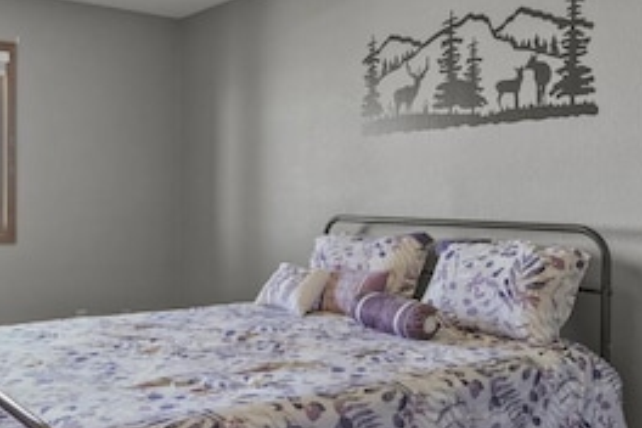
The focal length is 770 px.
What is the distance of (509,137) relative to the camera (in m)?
3.47

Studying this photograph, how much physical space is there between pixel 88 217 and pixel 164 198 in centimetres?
60

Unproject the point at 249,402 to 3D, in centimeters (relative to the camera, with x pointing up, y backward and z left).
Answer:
(-51, -207, 20)

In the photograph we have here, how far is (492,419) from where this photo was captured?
2.51m

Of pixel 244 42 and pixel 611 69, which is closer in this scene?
pixel 611 69

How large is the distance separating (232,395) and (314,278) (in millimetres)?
1408

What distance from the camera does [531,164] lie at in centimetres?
339

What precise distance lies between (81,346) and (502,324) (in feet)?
5.11

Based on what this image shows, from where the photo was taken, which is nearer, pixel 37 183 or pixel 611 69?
pixel 611 69

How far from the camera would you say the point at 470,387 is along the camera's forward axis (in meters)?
2.48

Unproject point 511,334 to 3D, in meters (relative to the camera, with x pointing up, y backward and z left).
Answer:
(-0.44, -2.93, -0.69)

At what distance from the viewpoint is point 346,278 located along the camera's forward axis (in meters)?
3.46

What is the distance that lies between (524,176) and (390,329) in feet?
3.08

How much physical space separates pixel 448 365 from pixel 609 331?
89 centimetres

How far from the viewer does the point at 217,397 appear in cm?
212

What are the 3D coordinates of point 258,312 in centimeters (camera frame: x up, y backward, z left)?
(-45, -355, 30)

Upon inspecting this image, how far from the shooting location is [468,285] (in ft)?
10.3

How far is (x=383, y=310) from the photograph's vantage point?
3095mm

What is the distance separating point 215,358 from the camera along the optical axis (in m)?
2.62

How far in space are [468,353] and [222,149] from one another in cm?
283
